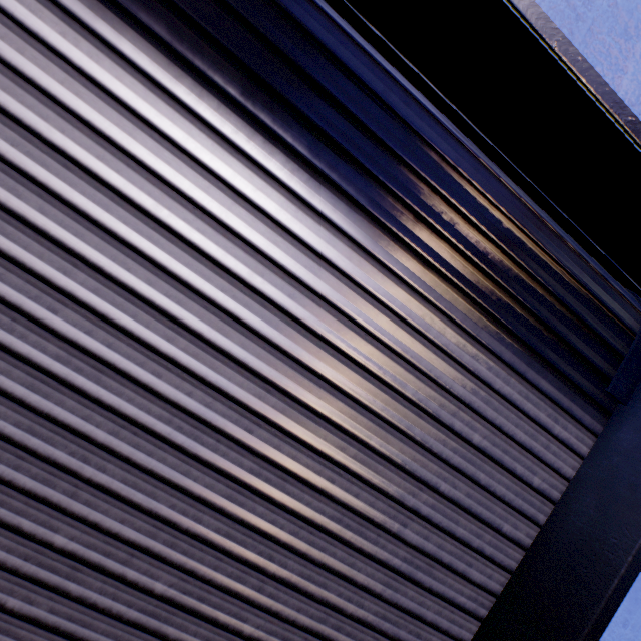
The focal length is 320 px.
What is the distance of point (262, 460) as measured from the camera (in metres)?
1.33

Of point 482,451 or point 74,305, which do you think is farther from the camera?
point 482,451

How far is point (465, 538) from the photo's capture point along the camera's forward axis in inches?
60.6

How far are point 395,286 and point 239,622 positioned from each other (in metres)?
1.57

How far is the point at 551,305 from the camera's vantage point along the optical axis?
155cm

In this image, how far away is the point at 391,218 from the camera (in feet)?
4.51

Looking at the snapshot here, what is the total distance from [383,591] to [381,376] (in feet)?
3.30

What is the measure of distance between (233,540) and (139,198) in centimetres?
141

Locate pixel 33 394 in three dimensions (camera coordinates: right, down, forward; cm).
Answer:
(-104, 27, 116)

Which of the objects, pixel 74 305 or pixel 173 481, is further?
pixel 173 481

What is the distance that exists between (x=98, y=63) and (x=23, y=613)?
2.03m

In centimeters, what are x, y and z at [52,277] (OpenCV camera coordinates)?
(-96, -15, 115)

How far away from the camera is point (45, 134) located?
1.12m

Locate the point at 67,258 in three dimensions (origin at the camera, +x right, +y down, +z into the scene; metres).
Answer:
(-0.91, -0.22, 1.16)

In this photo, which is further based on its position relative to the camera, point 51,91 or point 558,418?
point 558,418

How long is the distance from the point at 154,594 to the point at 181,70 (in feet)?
6.67

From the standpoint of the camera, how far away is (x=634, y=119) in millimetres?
1170

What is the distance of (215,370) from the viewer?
128 centimetres

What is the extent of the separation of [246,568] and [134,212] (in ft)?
4.92

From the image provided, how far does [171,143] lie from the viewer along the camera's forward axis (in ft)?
3.93

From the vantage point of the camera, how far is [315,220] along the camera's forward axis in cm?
131
